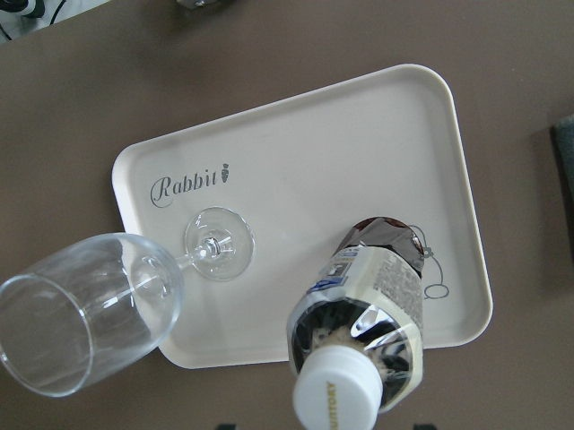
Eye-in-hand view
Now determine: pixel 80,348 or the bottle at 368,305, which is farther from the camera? pixel 80,348
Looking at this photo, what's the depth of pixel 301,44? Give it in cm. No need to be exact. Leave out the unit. 34
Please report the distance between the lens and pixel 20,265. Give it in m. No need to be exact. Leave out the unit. 0.46
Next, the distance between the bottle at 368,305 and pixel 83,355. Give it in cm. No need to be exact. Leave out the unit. 14
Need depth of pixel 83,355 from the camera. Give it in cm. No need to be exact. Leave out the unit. 20
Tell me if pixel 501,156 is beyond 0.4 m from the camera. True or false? False
